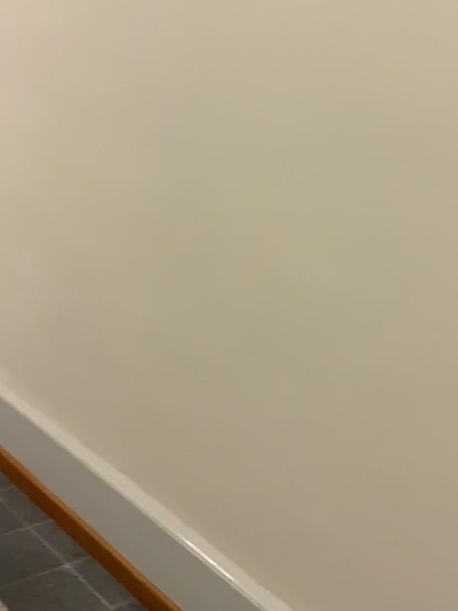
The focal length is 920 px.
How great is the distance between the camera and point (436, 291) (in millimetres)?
1542

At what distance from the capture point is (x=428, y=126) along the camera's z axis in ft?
4.95

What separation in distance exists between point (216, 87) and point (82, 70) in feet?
1.81

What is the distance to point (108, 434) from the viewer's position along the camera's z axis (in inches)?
95.7

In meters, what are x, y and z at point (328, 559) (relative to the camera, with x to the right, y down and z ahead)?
(0.20, 0.49, 1.84)

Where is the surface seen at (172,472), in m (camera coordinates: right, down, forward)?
(-0.13, 0.39, 2.22)

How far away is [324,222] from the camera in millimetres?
1729

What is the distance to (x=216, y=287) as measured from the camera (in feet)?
6.58

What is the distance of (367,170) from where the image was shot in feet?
5.34

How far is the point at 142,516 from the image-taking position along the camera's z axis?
7.46 feet

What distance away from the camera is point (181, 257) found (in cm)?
209

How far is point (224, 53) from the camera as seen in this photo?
188 cm

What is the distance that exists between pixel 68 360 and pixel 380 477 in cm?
111

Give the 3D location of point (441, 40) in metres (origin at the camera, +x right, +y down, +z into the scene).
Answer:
(0.35, -0.44, 1.46)
